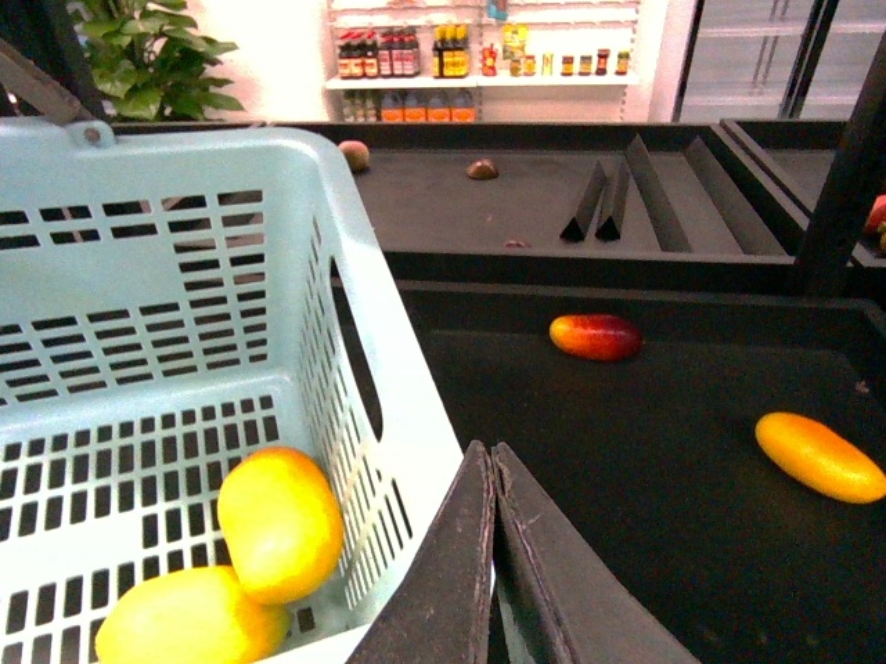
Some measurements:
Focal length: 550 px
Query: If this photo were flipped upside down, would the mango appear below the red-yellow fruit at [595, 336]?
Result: no
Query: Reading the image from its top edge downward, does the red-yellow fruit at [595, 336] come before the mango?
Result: yes
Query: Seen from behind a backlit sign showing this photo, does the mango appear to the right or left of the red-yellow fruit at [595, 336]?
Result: right
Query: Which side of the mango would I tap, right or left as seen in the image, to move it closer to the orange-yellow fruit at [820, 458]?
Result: left
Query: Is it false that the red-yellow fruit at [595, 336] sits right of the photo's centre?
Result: no
